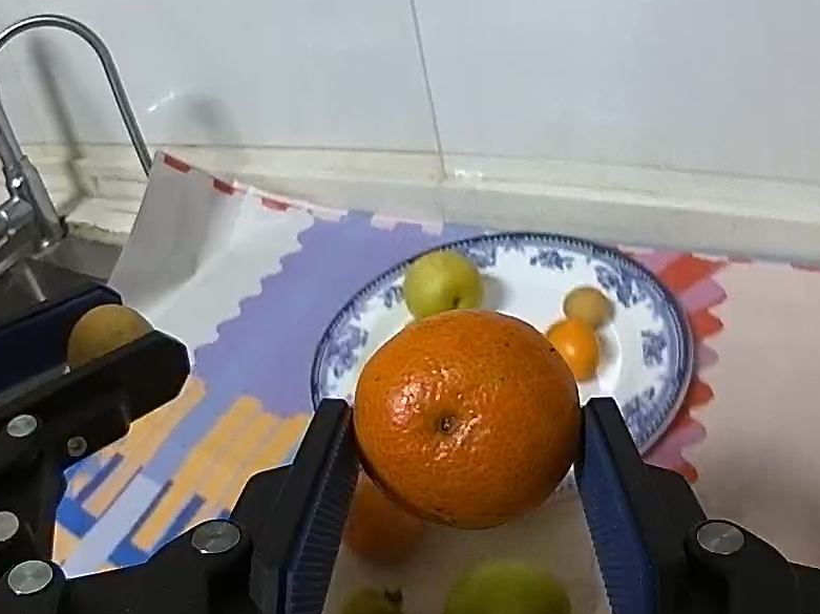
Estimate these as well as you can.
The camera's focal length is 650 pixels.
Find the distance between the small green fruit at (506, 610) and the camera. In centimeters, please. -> about 20.5 centimeters
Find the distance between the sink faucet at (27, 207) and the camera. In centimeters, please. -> about 60.6 centimeters
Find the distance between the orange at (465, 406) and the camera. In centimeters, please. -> about 10.3 centimeters
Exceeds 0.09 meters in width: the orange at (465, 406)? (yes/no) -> no
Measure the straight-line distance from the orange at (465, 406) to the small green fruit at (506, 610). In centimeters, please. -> about 14.8 centimeters
